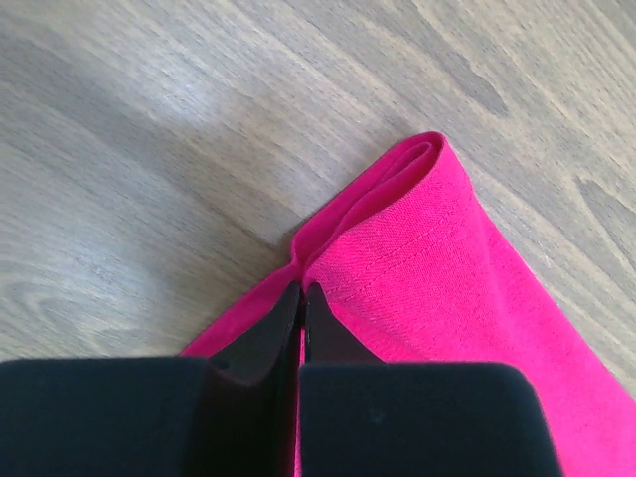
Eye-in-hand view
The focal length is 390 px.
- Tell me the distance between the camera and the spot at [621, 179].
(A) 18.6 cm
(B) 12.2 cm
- (A)
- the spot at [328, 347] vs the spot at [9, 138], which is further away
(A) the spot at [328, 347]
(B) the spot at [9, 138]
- (B)
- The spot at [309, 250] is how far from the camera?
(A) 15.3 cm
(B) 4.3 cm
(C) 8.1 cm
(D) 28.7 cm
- (A)
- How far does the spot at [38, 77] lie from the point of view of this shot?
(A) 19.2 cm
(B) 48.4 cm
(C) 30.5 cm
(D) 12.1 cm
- (D)
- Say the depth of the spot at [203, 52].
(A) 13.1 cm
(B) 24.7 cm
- (A)
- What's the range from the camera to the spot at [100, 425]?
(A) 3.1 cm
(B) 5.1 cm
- (A)
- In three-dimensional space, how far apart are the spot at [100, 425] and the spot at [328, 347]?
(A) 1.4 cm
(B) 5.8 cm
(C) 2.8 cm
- (B)
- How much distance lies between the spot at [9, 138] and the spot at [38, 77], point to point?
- 2.2 cm
